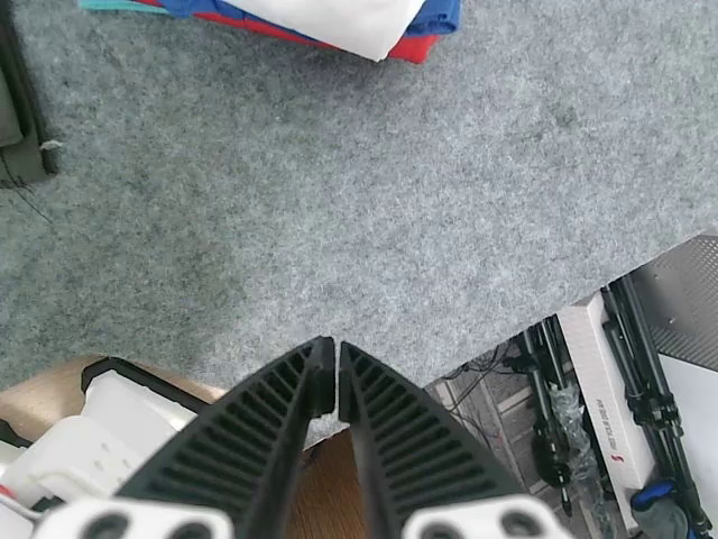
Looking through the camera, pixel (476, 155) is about 26.4 cm away.
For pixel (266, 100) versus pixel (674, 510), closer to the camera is pixel (266, 100).
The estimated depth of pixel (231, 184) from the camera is 23.0 cm.
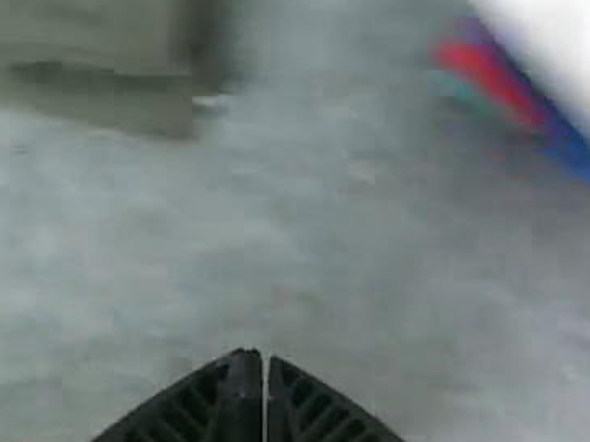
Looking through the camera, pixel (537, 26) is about 16.3 cm away.
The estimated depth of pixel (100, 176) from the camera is 21.9 cm.
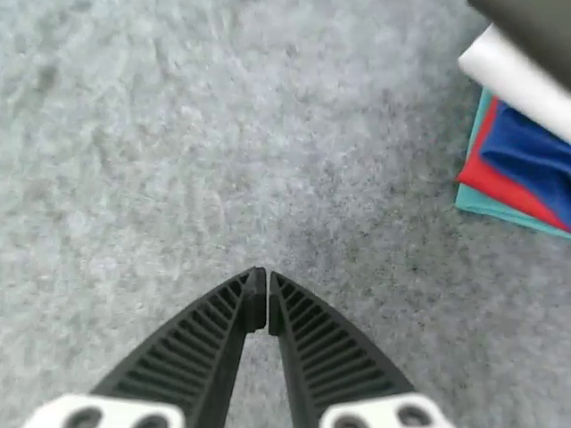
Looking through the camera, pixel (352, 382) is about 8.6 cm away.
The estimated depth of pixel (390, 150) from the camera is 16.6 cm.
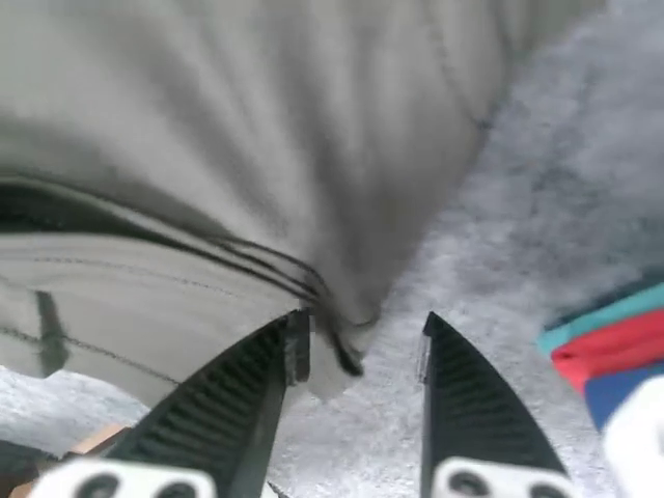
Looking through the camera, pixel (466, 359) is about 11.0 cm away.
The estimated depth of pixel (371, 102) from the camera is 10.1 cm.
